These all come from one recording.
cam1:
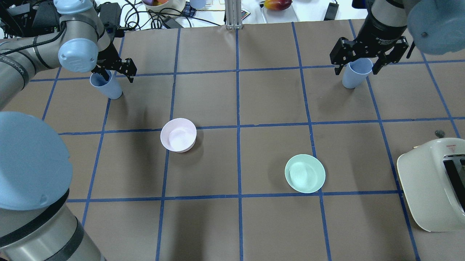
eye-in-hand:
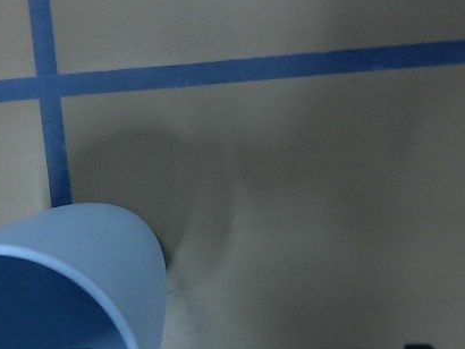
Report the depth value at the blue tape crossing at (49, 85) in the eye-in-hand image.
232 mm
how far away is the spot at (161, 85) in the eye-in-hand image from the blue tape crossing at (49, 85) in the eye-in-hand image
51 mm
